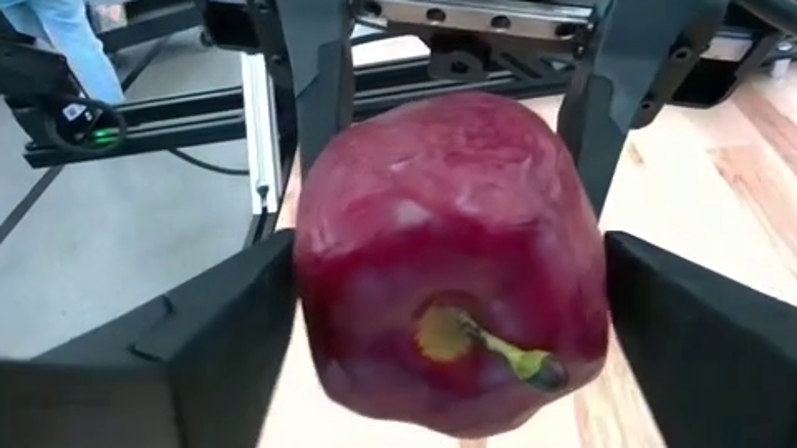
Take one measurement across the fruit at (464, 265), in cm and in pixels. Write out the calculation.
Actual size: about 5.3 cm
Opposite edges: (302, 303), (600, 234)
Apparent size = sqrt((600 - 302)^2 + (303 - 234)^2) = 306 px
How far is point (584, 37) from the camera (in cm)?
16.3
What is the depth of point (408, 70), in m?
0.525
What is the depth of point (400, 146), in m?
0.096
